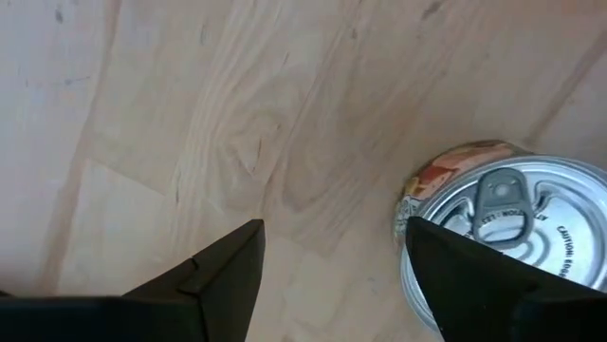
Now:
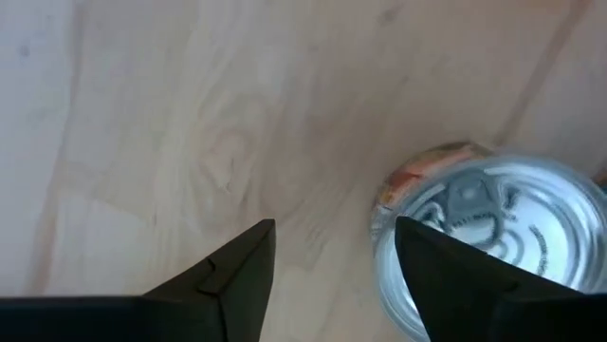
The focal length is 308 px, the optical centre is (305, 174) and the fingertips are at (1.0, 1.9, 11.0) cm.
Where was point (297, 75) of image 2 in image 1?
[334, 63]
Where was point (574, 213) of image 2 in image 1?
[603, 216]
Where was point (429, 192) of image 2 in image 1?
[460, 186]
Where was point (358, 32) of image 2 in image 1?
[401, 24]
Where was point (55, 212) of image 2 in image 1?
[77, 183]
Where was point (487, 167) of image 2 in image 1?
[522, 165]
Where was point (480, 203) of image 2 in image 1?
[511, 201]
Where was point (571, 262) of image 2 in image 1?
[596, 263]
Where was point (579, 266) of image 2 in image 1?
[603, 267]
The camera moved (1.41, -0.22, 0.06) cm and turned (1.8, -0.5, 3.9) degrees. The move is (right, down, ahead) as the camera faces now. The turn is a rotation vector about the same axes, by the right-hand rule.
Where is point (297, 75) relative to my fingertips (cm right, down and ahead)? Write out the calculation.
In image 1: (334, 63)
Lens distortion: small
With the camera's turn undone = (334, 63) rotated by (-1.8, 0.5, -3.9) degrees = (329, 72)
Shift in x = 329 - 297 = 32 px
Pixels from centre = 329 - 305 = 24 px
Depth = (focal length * move right - pixels from centre * move ahead) / shift = (308 * 1.41 - 24 * 0.06) / 32 = (434.28 - 1.44) / 32 = 432.84 / 32 = 13.5 cm
Right of the camera = (x - centre x) * depth / focal length = (297 - 305) * 13.5 / 308 = -0.4 cm
Down from the camera = (y - centre y) * depth / focal length = (75 - 174) * 13.5 / 308 = -4.3 cm
From the fingertips = (right, down, depth) - fingertips = (-0.4, -4.3, 13.5) - (1.0, 1.9, 11.0) = (-1.4, -6.2, 2.5) cm
If I closed now, would that point be between the fingertips? no
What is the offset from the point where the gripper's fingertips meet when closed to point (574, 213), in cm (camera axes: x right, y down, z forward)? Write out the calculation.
In image 1: (603, 216)
Lens distortion: small
With the camera's turn undone = (603, 216) rotated by (-1.8, 0.5, -3.9) degrees = (612, 206)
Shift in x = 612 - 574 = 38 px
Pixels from centre = 612 - 305 = 307 px
Depth = (focal length * move right - pixels from centre * move ahead) / shift = (308 * 1.41 - 307 * 0.06) / 38 = (434.28 - 18.42) / 38 = 415.86 / 38 = 10.9 cm
Right of the camera = (x - centre x) * depth / focal length = (574 - 305) * 10.9 / 308 = 9.5 cm
Down from the camera = (y - centre y) * depth / focal length = (213 - 174) * 10.9 / 308 = 1.4 cm
From the fingertips = (right, down, depth) - fingertips = (9.5, 1.4, 10.9) - (1.0, 1.9, 11.0) = (8.5, -0.5, -0.1) cm
If I closed now, would that point be between the fingertips? no
